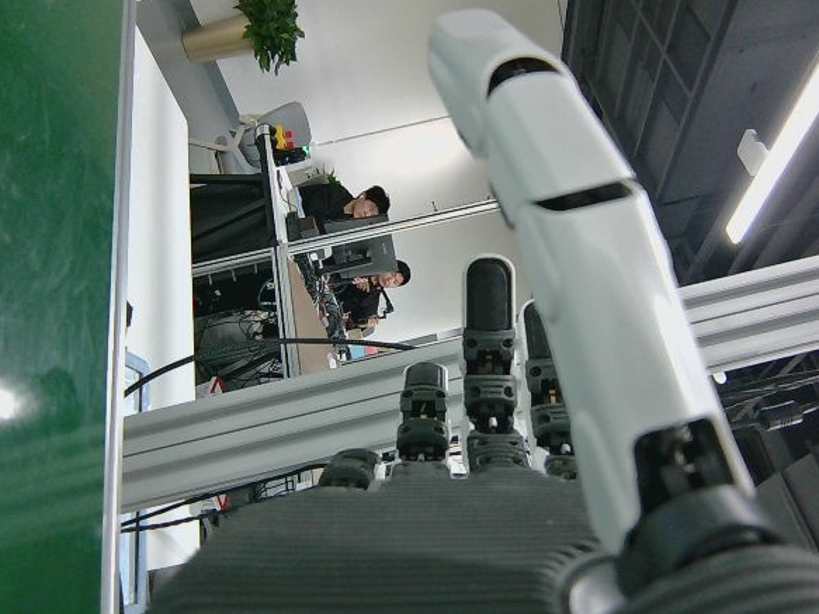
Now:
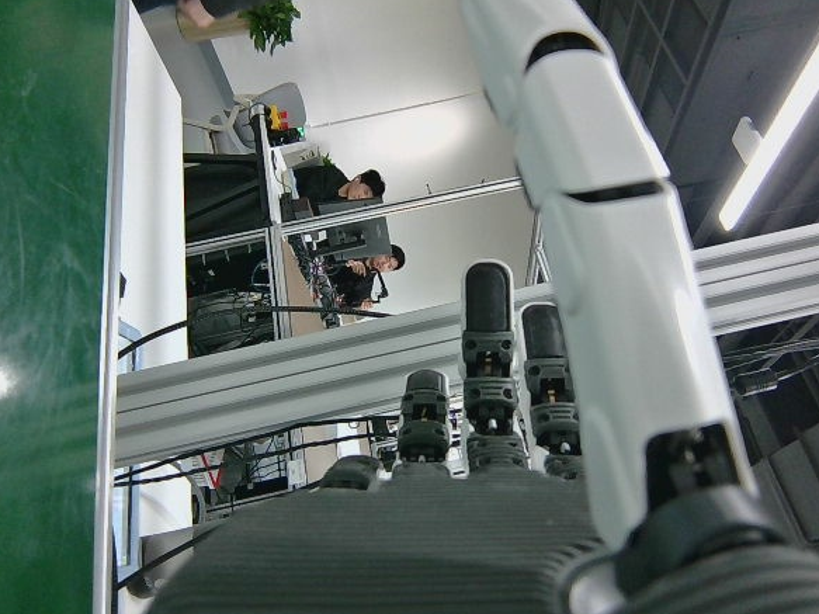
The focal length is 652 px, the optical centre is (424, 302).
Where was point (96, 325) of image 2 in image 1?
[99, 377]
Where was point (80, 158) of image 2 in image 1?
[83, 204]
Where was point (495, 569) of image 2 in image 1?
on the gripper
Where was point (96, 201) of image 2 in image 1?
[99, 247]
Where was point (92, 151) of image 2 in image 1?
[95, 195]
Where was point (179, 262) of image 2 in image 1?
[185, 287]
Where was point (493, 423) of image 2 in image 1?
moved
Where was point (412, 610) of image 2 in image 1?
on the gripper
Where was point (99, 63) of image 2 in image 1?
[102, 104]
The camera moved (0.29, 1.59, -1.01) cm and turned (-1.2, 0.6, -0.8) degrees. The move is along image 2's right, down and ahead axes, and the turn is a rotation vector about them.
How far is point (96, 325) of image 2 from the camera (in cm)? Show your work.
In image 1: (99, 377)
Lens distortion: small
Without the rotation = (99, 377) rotated by (1.2, -0.6, 0.8) degrees = (90, 359)
Shift in y = 359 - 325 = 34 px
Pixels from centre = 359 - 302 = 57 px
Depth = (focal length * move down - pixels from centre * move ahead) / shift = (652 * 1.59 - 57 * (-1.01)) / 34 = (1036.68 - (-57.57)) / 34 = 1094.25 / 34 = 32.2 cm
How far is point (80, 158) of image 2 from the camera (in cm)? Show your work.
In image 1: (83, 204)
Lens distortion: small
Without the rotation = (83, 204) rotated by (1.2, -0.6, 0.8) degrees = (75, 185)
Shift in y = 185 - 158 = 27 px
Pixels from centre = 185 - 302 = -117 px
Depth = (focal length * move down - pixels from centre * move ahead) / shift = (652 * 1.59 - (-117) * (-1.01)) / 27 = (1036.68 - 118.17) / 27 = 918.51 / 27 = 34.0 cm
